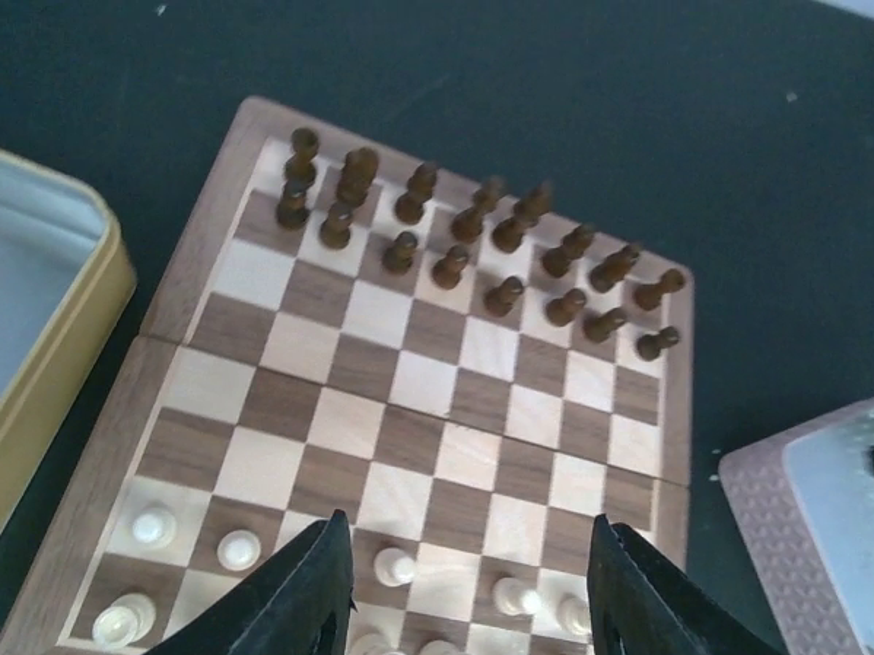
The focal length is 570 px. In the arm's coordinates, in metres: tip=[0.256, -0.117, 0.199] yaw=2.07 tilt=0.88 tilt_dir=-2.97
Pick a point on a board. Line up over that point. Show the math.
Board: pixel (302, 382)
Where the gripper would land: (324, 565)
Gap right in the image ≈ -0.021 m
Gap up in the image ≈ 0.078 m
Image right, in the arm's axes = (cos(yaw), sin(yaw)) = (cos(2.07), sin(2.07)) = (-0.479, 0.878)
Image up, in the arm's axes = (-sin(yaw), cos(yaw)) = (-0.878, -0.479)
Move = gap right × image right + gap up × image up = -0.021 × (-0.479, 0.878) + 0.078 × (-0.878, -0.479) = (-0.058, -0.056) m
Target = tip + move = (0.256, -0.117) + (-0.058, -0.056) = (0.198, -0.173) m
Distance to move = √((-0.058)² + (-0.056)²) = 0.081 m
Lined up before the move (within 0.02 m)? 0.081 ≥ 0.02, so no
